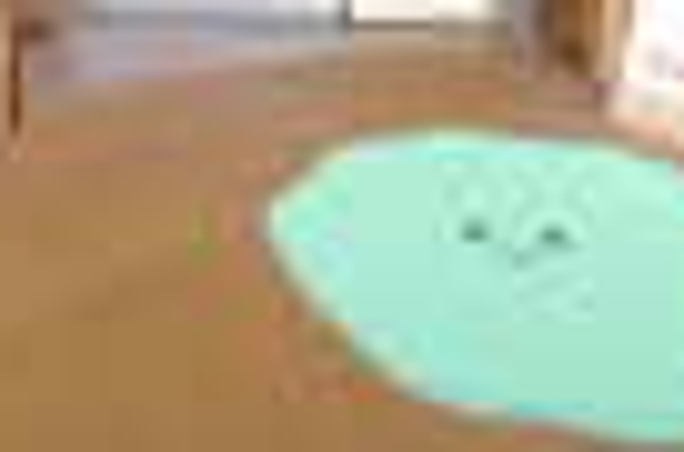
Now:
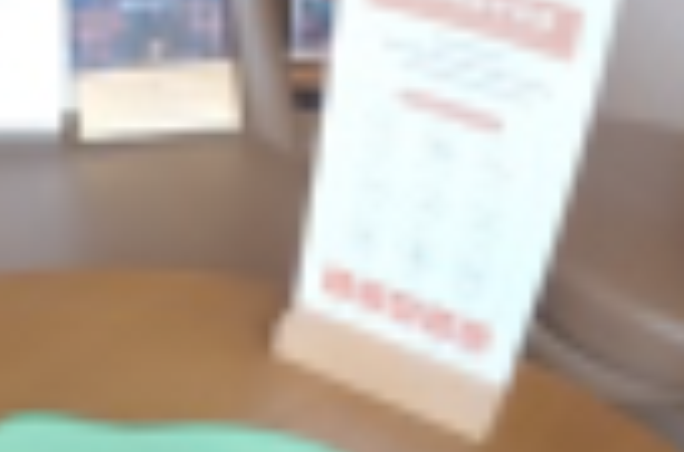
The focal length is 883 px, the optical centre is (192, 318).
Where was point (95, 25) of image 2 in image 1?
out of view
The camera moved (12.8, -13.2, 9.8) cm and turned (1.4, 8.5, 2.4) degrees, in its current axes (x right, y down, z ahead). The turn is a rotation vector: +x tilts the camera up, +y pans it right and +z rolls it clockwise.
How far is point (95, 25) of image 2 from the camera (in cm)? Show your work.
Match in image 1: out of view, so can't triangulate
Depth ≈ 79.7 cm
